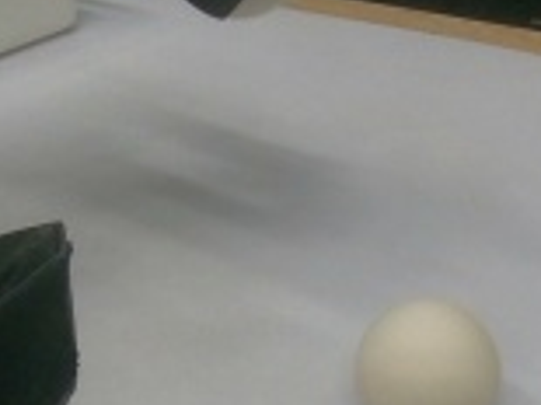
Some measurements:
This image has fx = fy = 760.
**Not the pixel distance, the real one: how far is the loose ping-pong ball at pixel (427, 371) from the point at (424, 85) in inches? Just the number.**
10.5

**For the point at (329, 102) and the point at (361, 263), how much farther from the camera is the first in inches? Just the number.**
5.0

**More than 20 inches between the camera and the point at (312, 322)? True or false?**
false

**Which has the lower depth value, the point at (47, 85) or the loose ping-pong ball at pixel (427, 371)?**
loose ping-pong ball at pixel (427, 371)

